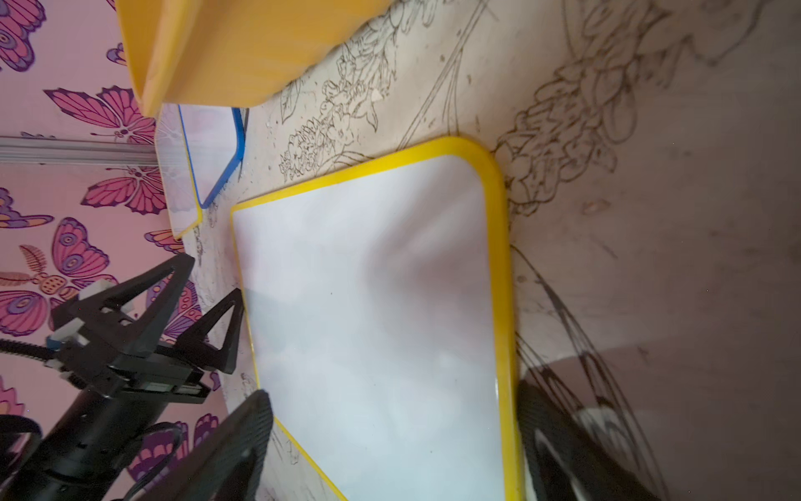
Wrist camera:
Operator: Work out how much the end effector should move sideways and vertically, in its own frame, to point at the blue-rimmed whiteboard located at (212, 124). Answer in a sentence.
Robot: Move the gripper 20.1 centimetres to the left and 6.1 centimetres up.
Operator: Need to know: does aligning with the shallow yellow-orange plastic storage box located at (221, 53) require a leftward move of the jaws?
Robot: Yes
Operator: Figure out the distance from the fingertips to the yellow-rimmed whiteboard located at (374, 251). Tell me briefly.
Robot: Around 6.7 centimetres to the yellow-rimmed whiteboard located at (374, 251).
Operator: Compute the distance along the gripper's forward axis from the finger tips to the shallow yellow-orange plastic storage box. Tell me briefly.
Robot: I'd say 7.8 centimetres.
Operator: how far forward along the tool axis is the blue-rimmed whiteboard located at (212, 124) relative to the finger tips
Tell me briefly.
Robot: Looks like 26.7 centimetres.
